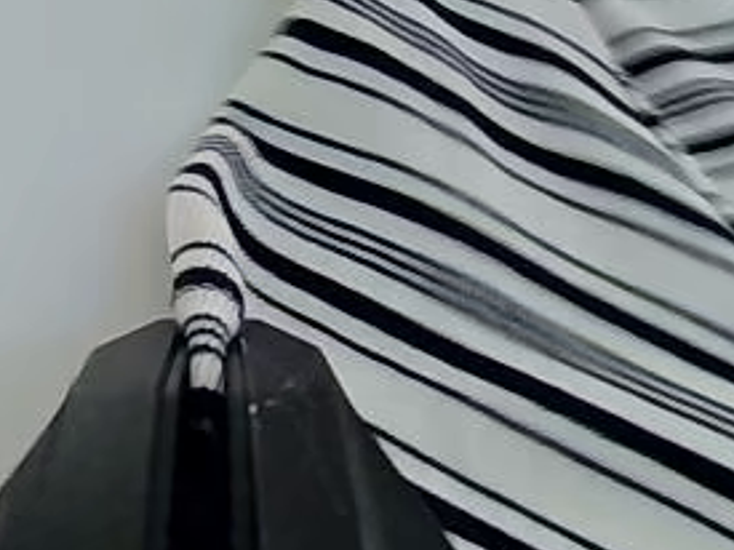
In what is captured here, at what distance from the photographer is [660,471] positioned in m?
0.119

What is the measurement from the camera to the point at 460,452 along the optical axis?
0.370 feet

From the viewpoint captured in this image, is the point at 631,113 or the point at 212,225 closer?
the point at 212,225

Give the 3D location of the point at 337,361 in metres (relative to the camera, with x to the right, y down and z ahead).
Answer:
(-0.004, 0.012, 0.113)

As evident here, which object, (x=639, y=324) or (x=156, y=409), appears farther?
(x=639, y=324)

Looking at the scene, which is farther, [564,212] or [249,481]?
[564,212]

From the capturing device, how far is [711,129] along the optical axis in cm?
16.4

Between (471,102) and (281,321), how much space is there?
5.5 cm

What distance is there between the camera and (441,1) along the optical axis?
0.508 ft

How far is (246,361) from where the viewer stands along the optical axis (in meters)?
0.079

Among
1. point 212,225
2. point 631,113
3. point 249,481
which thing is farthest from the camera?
point 631,113

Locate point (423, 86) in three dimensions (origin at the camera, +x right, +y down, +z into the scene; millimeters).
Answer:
(9, -32, 141)

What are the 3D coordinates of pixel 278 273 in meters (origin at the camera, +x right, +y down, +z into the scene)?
(-0.013, 0.000, 0.114)

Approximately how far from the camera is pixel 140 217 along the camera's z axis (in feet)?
0.358

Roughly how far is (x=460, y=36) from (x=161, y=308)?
0.080m

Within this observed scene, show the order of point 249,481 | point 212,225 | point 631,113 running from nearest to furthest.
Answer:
point 249,481 < point 212,225 < point 631,113

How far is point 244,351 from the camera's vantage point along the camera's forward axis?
0.265 feet

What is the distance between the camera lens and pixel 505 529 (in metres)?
0.109

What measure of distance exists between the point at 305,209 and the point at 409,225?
0.016 metres

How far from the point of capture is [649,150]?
149 mm

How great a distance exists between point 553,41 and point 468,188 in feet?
0.146

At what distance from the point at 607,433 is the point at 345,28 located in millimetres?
77
